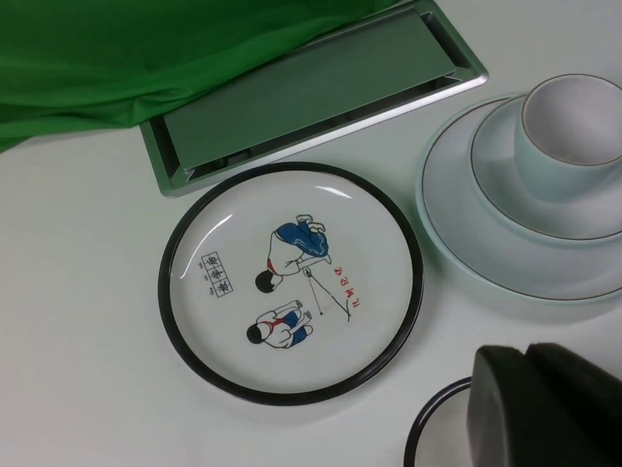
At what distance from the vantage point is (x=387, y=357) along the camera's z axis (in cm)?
38.1

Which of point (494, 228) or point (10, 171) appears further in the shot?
point (10, 171)

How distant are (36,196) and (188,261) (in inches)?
6.29

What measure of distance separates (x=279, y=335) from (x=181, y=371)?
0.242 feet

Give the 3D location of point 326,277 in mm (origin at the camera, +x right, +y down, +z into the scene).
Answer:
(12, 32, 429)

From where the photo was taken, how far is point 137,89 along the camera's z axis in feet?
1.681

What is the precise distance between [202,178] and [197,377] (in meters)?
0.167

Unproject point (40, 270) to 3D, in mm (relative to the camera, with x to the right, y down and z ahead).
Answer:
(-214, 29, 456)

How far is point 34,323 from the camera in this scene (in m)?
0.434

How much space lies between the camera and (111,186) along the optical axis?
49.1 centimetres

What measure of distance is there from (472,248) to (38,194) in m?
0.356

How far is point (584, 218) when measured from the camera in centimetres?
42.2

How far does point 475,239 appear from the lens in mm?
433

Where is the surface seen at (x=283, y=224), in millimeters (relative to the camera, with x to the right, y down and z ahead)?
(-21, -7, 452)

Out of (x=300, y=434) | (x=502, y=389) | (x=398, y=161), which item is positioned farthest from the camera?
(x=398, y=161)

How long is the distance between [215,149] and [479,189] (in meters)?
0.221

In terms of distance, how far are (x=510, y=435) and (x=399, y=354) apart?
31.9 cm

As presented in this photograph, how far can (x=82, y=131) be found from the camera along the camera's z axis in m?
0.522

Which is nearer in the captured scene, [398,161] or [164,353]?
[164,353]

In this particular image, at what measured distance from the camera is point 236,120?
51.1 cm

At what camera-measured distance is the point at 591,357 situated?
0.394 meters

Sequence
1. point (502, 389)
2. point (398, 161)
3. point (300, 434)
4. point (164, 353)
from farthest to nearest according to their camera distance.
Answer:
point (398, 161)
point (164, 353)
point (300, 434)
point (502, 389)

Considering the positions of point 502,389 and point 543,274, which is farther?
point 543,274
